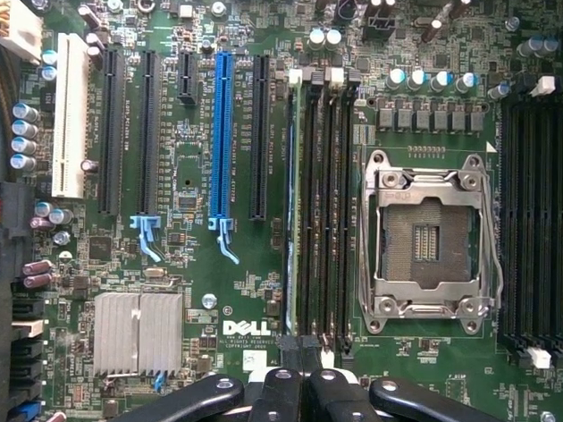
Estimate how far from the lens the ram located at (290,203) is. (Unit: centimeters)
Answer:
18.1
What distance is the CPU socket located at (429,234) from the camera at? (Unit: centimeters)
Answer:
20.0
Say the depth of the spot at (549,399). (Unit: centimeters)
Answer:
20.2
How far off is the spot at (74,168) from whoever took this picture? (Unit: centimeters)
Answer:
18.7
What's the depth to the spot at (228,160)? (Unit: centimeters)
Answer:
19.4
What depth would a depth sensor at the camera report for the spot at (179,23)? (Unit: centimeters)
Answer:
20.3
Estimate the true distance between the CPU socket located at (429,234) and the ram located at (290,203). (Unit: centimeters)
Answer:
8.4
